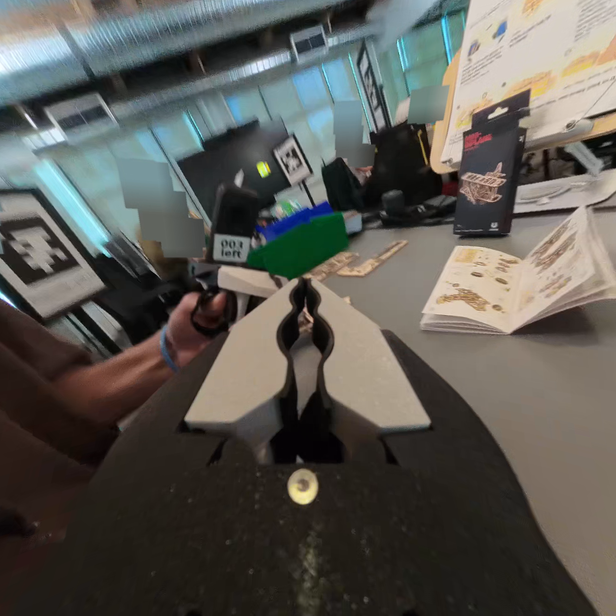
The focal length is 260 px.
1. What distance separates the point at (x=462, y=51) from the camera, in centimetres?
approximately 51.6 centimeters
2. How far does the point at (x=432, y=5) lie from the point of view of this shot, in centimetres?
approximately 398.0 centimeters
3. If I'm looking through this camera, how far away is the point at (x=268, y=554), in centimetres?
approximately 4.1 centimeters
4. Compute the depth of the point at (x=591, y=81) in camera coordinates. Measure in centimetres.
approximately 35.0 centimeters
